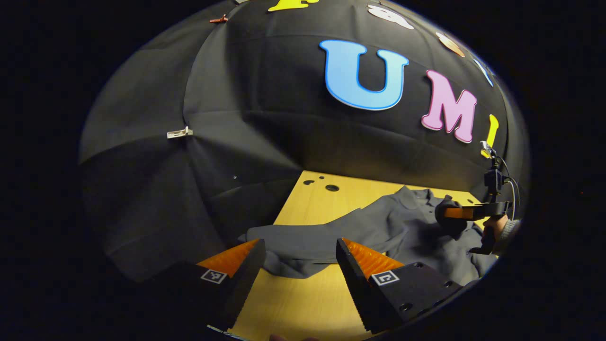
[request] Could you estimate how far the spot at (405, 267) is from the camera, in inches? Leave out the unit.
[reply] 2.5
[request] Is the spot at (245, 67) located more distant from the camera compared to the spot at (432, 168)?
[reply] No
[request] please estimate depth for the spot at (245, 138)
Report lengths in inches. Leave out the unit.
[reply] 21.4
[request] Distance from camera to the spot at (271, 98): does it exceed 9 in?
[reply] Yes
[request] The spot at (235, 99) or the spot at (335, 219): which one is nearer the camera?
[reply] spot at (335, 219)
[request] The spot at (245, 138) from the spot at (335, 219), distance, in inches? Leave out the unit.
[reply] 18.0
